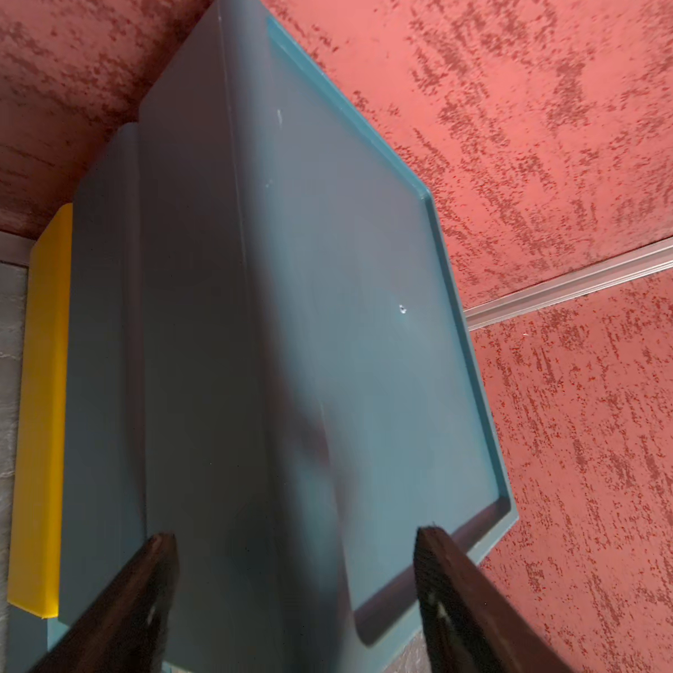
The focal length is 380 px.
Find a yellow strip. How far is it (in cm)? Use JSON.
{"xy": [43, 409], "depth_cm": 19.6}
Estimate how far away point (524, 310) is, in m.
0.66
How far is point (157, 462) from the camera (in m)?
0.12
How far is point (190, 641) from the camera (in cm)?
10.0
